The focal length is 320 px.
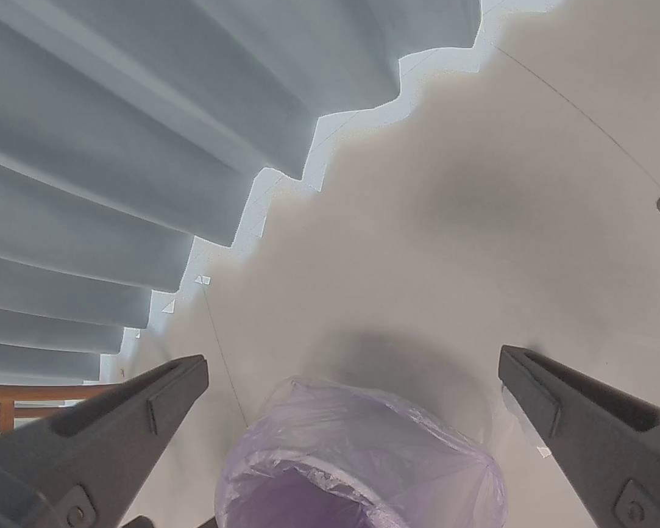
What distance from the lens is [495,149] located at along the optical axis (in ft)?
1.39

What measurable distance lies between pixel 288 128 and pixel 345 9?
8.94 inches

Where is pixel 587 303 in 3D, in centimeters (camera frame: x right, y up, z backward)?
(33.2, -6.5, -33.8)

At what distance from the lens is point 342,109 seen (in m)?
0.53

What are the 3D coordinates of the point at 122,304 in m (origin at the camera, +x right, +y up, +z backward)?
(-0.498, -0.112, -0.700)

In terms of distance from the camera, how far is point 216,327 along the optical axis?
2.161 feet

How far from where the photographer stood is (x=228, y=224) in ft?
2.04

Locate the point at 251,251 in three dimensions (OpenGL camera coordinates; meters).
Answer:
(-0.158, 0.023, -0.638)

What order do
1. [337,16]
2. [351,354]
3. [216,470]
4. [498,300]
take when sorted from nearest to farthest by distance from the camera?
1. [337,16]
2. [498,300]
3. [351,354]
4. [216,470]

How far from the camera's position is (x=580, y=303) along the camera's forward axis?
34.3 centimetres

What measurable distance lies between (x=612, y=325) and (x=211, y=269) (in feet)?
2.41

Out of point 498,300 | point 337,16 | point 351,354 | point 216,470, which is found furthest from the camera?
point 216,470

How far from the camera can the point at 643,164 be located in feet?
0.99

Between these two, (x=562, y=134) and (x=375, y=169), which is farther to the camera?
(x=375, y=169)

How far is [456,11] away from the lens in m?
0.36

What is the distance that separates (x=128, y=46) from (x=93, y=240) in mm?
385

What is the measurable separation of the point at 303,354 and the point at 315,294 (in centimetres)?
10.4

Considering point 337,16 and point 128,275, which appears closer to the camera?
point 337,16

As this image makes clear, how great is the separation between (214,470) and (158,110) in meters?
0.70

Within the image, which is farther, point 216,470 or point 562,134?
point 216,470

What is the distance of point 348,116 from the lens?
566mm

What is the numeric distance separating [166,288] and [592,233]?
2.622 feet

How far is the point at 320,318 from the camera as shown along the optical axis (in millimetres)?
534
